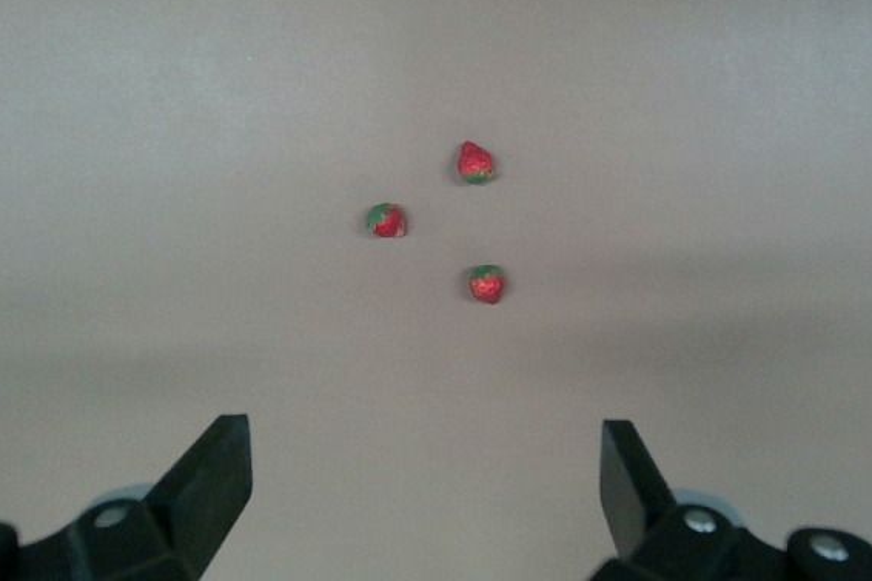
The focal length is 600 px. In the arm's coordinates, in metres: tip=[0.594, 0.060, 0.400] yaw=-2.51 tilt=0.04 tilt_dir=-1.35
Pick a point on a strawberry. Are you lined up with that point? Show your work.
Strawberry: pixel (385, 219)
Spot straight below the gripper: (449, 241)
Error right in the picture ~ -0.056 m
Error up in the picture ~ 0.024 m
Picture right, in the arm's axes = (cos(yaw), sin(yaw)) = (cos(-2.51), sin(-2.51)) = (-0.807, -0.590)
Picture up, in the arm's axes = (-sin(yaw), cos(yaw)) = (0.590, -0.807)
Move = error right * picture right + error up * picture up = -0.056 * (-0.807, -0.590) + 0.024 * (0.590, -0.807) = (0.059, 0.014) m
Target = tip + move = (0.594, 0.060) + (0.059, 0.014) = (0.653, 0.074) m
Length of the move = sqrt(0.059**2 + 0.014**2) = 0.061 m
Lined up (within 0.02 m)? 0.061 >= 0.02, so no
